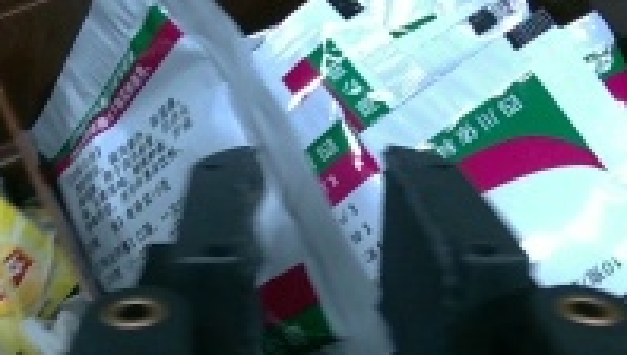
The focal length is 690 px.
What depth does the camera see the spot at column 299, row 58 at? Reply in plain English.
Measured from the camera, the spot at column 299, row 58 is 15 cm away.
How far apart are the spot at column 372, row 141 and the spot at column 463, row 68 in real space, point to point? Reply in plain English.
The spot at column 372, row 141 and the spot at column 463, row 68 are 2 cm apart.
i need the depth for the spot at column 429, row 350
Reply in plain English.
The depth of the spot at column 429, row 350 is 9 cm.
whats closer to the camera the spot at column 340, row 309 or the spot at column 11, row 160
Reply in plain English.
In this photo, of the spot at column 340, row 309 and the spot at column 11, row 160, the one closer to the camera is the spot at column 340, row 309.
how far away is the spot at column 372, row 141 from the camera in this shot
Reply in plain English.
The distance between the lens and the spot at column 372, row 141 is 14 cm.
